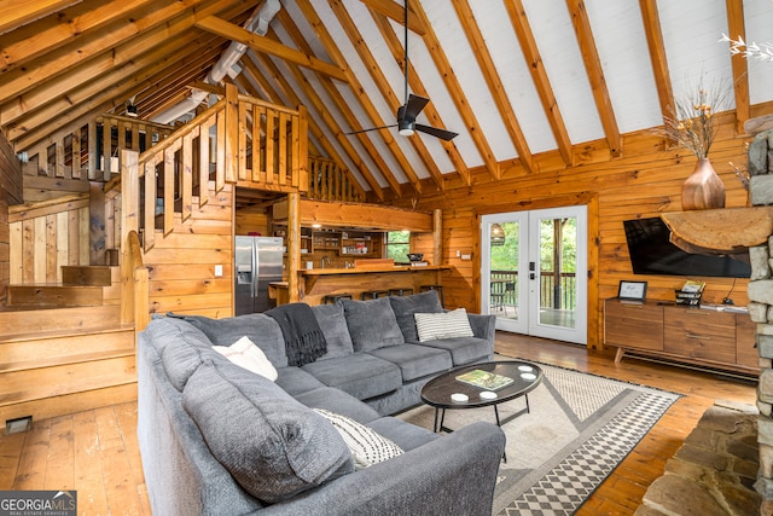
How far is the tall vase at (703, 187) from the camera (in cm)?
192.1
